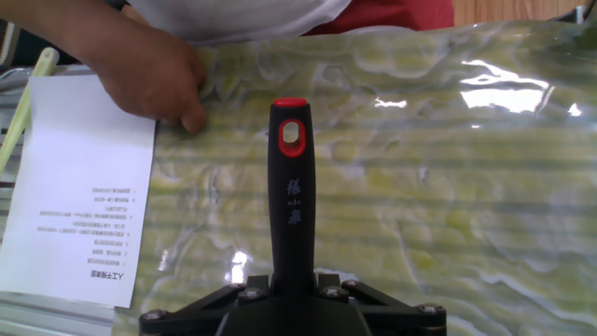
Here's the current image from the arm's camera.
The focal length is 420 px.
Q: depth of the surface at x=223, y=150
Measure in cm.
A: The depth is 49.8 cm.
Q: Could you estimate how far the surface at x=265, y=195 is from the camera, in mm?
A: The depth is 468 mm.
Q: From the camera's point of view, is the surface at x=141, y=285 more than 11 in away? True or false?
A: true
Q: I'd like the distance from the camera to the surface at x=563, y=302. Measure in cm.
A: About 35.3 cm from the camera.
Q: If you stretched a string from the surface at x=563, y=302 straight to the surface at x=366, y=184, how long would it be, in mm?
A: roughly 197 mm
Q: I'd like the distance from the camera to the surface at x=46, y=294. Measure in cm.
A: 54.3 cm or so.
